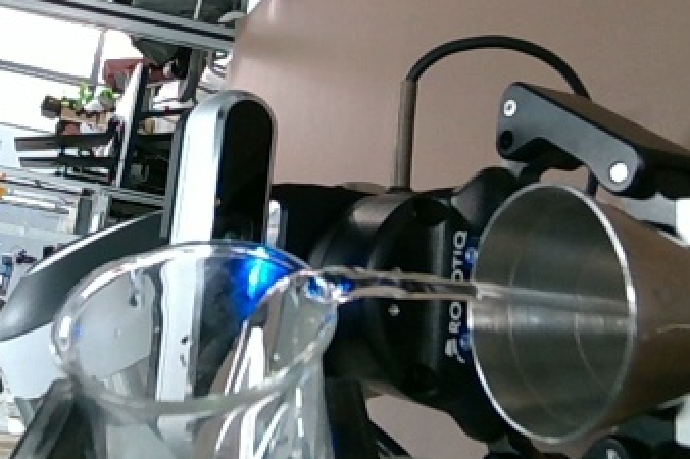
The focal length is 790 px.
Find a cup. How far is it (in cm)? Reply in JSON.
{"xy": [199, 378], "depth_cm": 16.9}
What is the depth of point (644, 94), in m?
0.365
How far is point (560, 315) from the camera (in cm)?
18.9
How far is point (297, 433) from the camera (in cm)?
13.9
